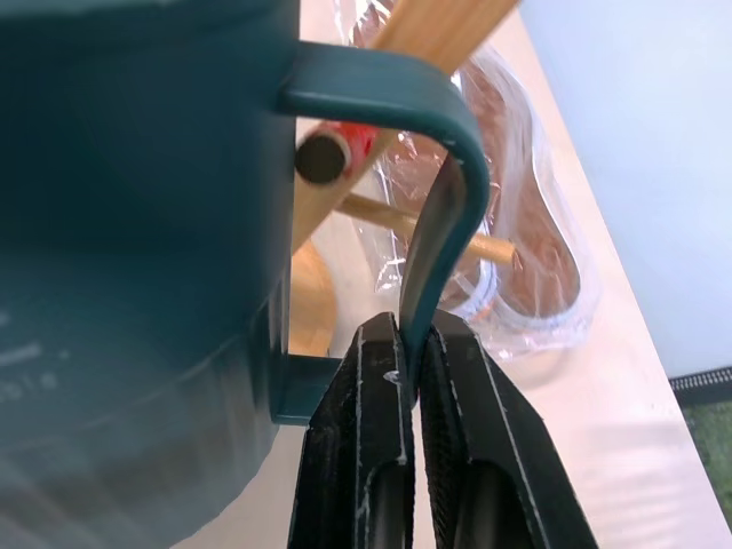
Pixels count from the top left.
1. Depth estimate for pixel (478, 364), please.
From where the picture was taken, pixel (478, 364) is about 0.072 metres away.
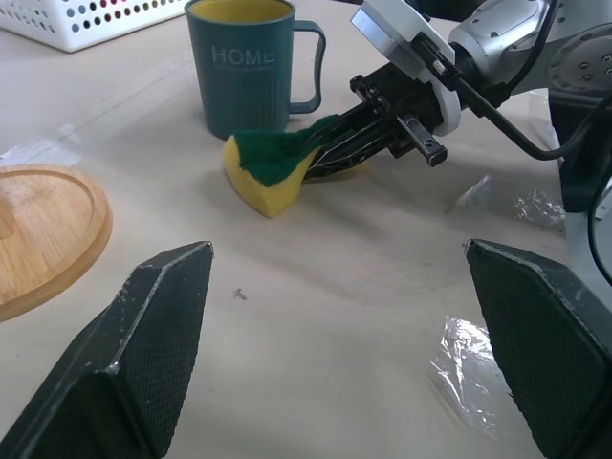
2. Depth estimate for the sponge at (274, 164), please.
From where the picture was taken, the sponge at (274, 164) is about 0.262 metres away.
